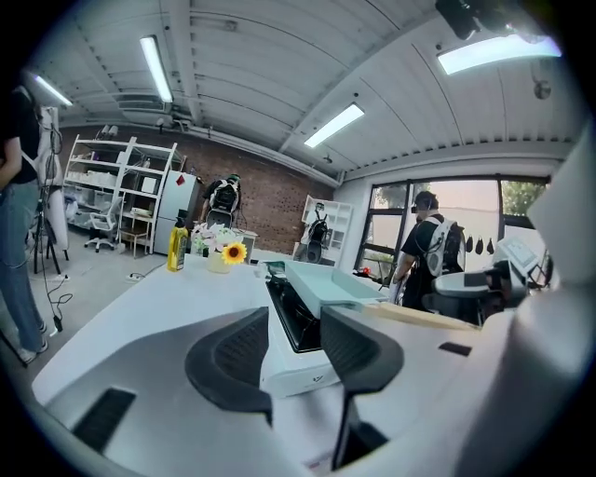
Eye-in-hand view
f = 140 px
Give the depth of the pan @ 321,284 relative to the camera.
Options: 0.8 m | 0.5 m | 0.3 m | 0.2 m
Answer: 0.3 m
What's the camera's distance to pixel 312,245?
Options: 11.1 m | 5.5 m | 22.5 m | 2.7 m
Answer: 2.7 m
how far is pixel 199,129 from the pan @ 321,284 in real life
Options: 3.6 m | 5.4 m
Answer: 3.6 m
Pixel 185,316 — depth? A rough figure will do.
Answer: 0.2 m
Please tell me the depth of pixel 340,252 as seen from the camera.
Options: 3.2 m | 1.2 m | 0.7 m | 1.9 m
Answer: 3.2 m
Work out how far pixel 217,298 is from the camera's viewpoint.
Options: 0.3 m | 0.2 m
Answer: 0.3 m
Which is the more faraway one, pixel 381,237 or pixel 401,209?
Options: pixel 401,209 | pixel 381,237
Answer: pixel 381,237
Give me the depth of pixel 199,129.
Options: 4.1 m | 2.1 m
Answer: 2.1 m
